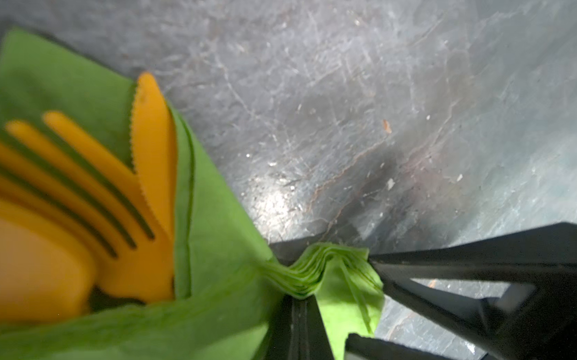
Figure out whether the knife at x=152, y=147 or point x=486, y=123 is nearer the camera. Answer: The knife at x=152, y=147.
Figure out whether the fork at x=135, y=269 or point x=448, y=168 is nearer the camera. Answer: The fork at x=135, y=269.
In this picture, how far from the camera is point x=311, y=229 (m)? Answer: Approximately 0.092 metres.
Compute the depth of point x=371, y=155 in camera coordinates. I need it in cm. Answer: Approximately 9.4 centimetres.
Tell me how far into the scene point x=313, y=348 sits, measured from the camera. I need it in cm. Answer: Approximately 6.6 centimetres.
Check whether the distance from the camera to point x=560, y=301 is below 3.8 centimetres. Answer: No.
